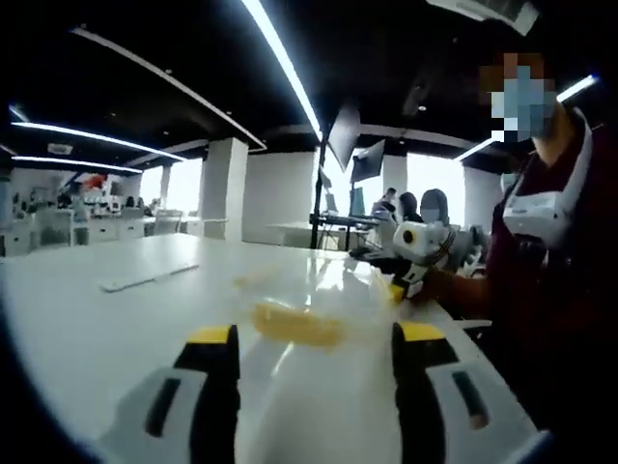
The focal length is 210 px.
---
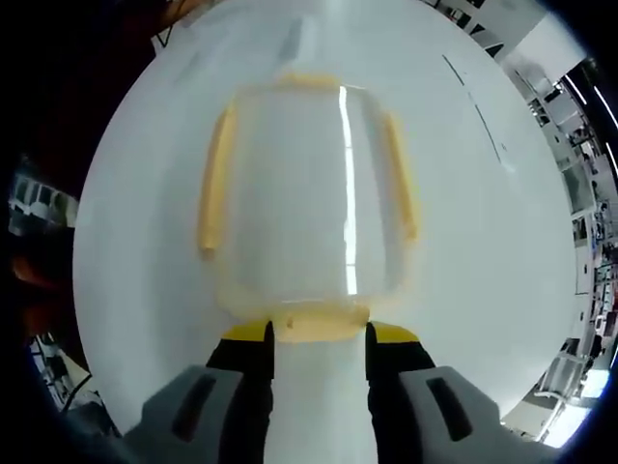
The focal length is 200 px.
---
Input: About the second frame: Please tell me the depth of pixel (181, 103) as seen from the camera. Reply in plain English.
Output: In camera coordinates, pixel (181, 103) has a depth of 0.16 m.
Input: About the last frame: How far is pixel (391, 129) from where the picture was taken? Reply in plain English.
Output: Relative to the camera, pixel (391, 129) sits at a depth of 0.18 m.
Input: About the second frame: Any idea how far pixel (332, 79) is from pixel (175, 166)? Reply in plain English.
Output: Pixel (332, 79) and pixel (175, 166) sit about 0.19 m from each other.
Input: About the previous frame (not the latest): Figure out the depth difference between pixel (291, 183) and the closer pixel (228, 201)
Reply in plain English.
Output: Seen from the camera, pixel (291, 183) lies further off than pixel (228, 201) by about 0.81 m.
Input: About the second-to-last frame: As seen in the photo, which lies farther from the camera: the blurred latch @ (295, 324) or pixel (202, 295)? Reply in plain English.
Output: Of the pair the blurred latch @ (295, 324) and pixel (202, 295), the one farther out is pixel (202, 295).
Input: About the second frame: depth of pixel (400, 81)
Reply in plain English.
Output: Judging by eye, pixel (400, 81) is 0.20 m from the camera.
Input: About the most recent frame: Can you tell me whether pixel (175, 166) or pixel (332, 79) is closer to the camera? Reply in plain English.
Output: Pixel (175, 166) and pixel (332, 79) differ in depth, and the closer of them is pixel (175, 166).
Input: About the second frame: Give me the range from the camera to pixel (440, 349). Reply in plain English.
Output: In camera coordinates, pixel (440, 349) has a depth of 0.15 m.
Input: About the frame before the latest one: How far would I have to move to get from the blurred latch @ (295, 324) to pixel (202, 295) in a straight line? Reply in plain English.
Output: The blurred latch @ (295, 324) and pixel (202, 295) sit about 0.28 m from each other.
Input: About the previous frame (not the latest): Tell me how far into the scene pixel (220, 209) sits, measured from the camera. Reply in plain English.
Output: Relative to the camera, pixel (220, 209) sits at a depth of 4.26 m.
